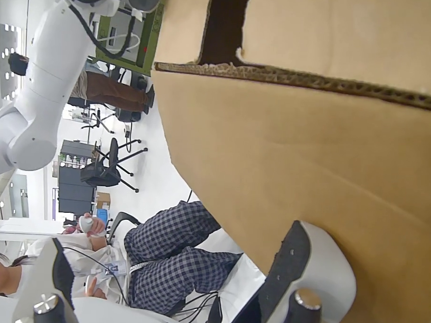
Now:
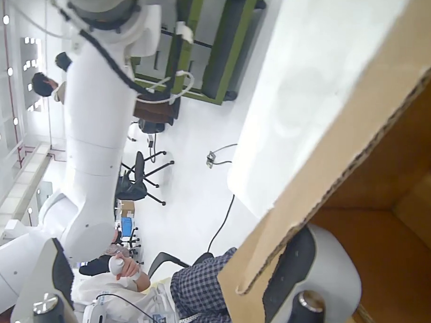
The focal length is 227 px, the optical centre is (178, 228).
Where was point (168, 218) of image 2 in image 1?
[140, 204]
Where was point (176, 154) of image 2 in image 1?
[150, 141]
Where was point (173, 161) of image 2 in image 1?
[146, 148]
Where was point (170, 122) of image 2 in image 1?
[145, 111]
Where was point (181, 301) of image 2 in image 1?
[133, 251]
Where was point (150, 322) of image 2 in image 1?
[102, 271]
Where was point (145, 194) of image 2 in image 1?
[119, 180]
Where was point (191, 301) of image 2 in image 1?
[142, 249]
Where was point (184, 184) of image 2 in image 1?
[156, 170]
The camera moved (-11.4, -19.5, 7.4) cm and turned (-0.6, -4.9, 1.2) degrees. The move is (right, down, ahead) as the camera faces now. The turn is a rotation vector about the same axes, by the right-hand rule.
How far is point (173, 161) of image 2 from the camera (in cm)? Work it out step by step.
Same point in image 1: (146, 148)
Lens distortion: small
Corrected for the turn = (146, 148) rotated by (0.6, 4.9, -1.2) degrees = (164, 147)
Disparity in y = 147 − 161 = -14 px
Pixels from centre = 147 − 228 = -81 px
Depth = (focal length × move down − pixels from centre × move ahead) / disparity = (227 × (-19.5) − (-81) × 7.4) / (-14) = (-4426.5 − (-599.4)) / (-14) = -3827.1 / (-14) = 273.4 cm
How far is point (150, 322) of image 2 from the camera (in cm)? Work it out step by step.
Same point in image 1: (102, 271)
Lens distortion: small
Corrected for the turn = (102, 271) rotated by (0.6, 4.9, -1.2) degrees = (124, 269)
Disparity in y = 269 − 322 = -53 px
Pixels from centre = 269 − 228 = 41 px
Depth = (focal length × move down − pixels from centre × move ahead) / disparity = (227 × (-19.5) − 41 × 7.4) / (-53) = (-4426.5 − 303.4) / (-53) = -4729.9 / (-53) = 89.2 cm
